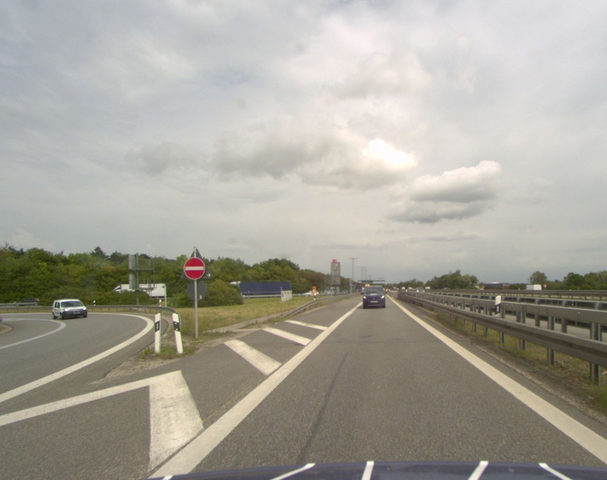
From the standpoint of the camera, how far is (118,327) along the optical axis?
2161 cm

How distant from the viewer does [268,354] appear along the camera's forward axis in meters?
8.83

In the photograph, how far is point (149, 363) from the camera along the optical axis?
8788 mm

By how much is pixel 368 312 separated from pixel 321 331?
9.48 meters

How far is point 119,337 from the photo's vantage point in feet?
50.8

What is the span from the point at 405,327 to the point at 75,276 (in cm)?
8425

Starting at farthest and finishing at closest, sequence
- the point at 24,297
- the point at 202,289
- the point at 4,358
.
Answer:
1. the point at 24,297
2. the point at 202,289
3. the point at 4,358

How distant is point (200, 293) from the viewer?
45.7 m

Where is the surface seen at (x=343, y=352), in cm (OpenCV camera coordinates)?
(108, 291, 841)

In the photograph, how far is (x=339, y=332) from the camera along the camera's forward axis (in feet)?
41.6

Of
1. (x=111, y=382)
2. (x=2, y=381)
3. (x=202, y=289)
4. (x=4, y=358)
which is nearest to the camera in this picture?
(x=111, y=382)

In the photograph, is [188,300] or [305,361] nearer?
[305,361]

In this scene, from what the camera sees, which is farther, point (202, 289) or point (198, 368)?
point (202, 289)

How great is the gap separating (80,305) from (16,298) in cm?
5165

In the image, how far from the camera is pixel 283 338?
1171 centimetres

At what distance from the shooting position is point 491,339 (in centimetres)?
935

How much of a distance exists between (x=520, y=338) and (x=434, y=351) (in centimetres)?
224

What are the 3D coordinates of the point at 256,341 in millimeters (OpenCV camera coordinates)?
(-1457, 3363, 11210)

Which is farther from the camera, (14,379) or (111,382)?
(14,379)

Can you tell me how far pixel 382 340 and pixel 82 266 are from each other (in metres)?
86.3

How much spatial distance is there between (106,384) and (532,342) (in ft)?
27.1

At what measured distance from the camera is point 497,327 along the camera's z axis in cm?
722

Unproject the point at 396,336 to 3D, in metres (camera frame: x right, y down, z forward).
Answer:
(3.20, 3.22, 10.70)
